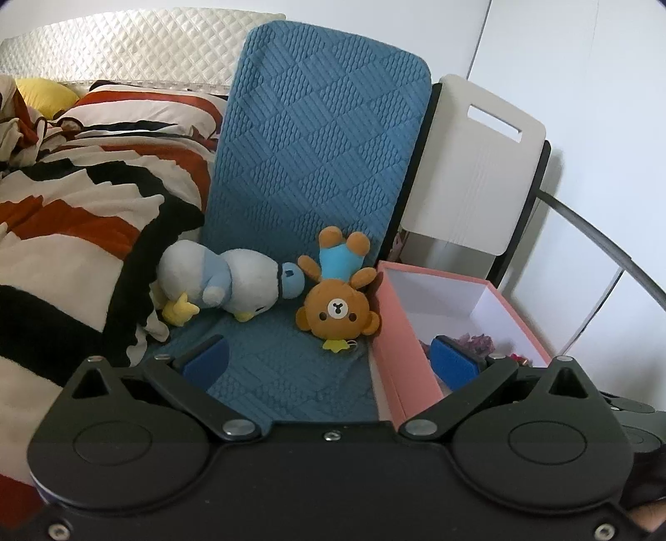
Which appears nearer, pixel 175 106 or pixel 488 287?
pixel 488 287

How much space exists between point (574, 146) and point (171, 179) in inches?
38.34

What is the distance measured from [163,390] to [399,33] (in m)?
1.49

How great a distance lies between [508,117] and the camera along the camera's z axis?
0.55 meters

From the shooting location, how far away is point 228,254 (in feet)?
1.70

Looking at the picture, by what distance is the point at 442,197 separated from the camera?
2.020 feet

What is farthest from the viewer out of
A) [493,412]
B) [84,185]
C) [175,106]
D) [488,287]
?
[175,106]

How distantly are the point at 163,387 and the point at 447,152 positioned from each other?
627mm

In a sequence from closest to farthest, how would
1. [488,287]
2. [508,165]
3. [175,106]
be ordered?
[508,165]
[488,287]
[175,106]

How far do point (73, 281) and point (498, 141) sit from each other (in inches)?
30.62

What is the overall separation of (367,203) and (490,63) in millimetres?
1047

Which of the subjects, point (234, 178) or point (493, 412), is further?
point (234, 178)

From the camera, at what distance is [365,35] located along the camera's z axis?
3.531 ft

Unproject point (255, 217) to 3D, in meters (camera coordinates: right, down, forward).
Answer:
(-0.151, -0.088, 0.592)

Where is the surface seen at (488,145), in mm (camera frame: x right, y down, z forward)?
(327, -249, 573)

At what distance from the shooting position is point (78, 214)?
13.85 inches

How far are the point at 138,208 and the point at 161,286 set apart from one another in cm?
13.3

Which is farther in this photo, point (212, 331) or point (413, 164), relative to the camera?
point (413, 164)

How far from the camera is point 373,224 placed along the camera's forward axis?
597 mm

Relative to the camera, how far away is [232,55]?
0.96m

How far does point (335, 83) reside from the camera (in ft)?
1.61

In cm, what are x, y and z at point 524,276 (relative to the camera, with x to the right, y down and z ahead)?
(52.8, 3.7, 75.4)

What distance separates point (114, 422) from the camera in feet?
0.17
